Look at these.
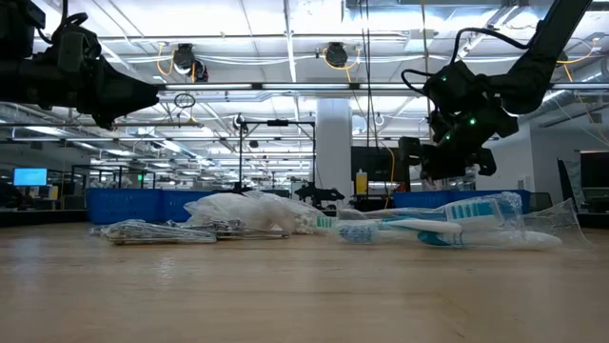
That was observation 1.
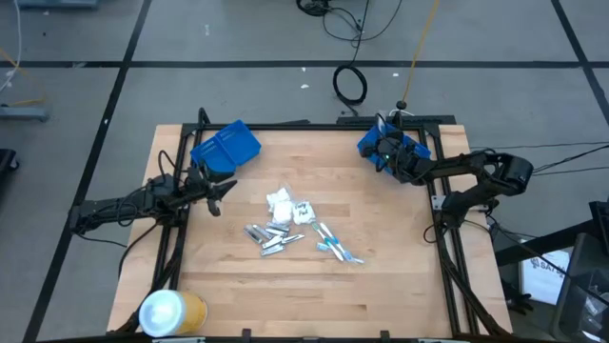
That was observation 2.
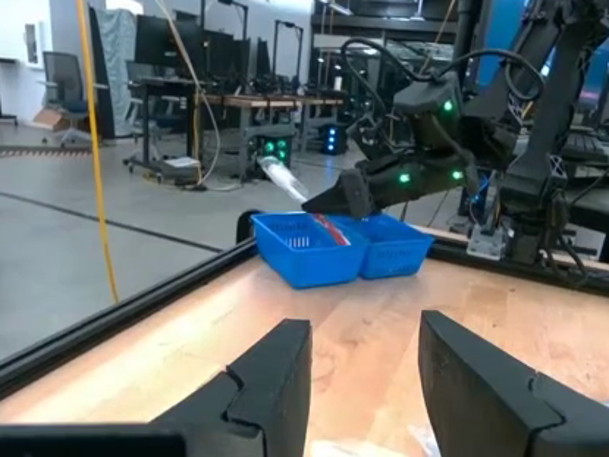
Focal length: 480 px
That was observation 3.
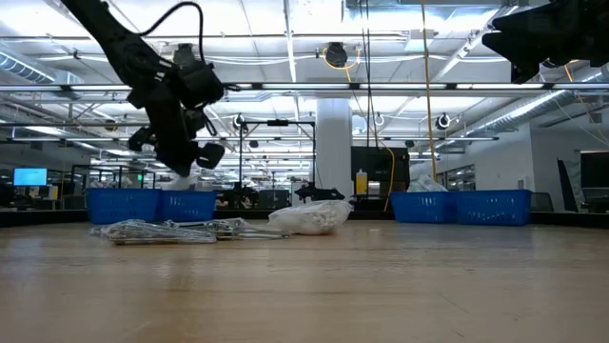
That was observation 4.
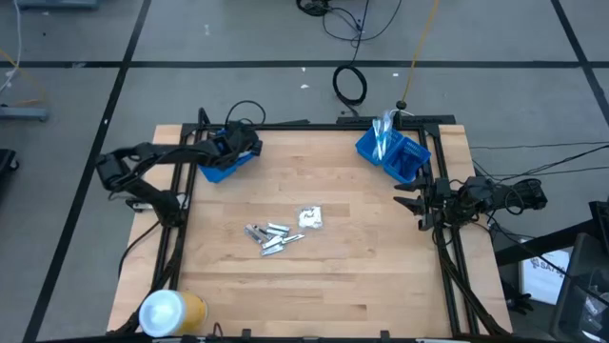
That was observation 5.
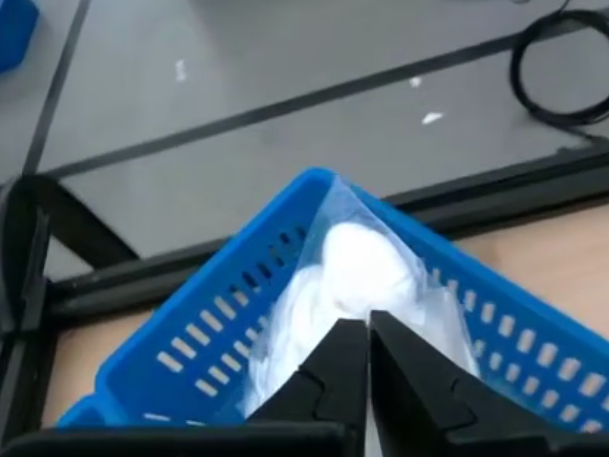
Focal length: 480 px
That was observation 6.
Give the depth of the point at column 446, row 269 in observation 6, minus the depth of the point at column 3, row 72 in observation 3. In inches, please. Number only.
-192.9
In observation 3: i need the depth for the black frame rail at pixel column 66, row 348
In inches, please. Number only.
16.2
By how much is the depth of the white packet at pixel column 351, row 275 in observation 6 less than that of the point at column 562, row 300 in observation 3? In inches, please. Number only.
19.7
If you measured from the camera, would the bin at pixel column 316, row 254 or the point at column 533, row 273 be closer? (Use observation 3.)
bin at pixel column 316, row 254
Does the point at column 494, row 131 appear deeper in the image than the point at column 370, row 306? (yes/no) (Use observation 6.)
yes
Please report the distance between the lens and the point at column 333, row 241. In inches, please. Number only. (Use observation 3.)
26.1
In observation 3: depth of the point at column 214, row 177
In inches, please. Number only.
183.1
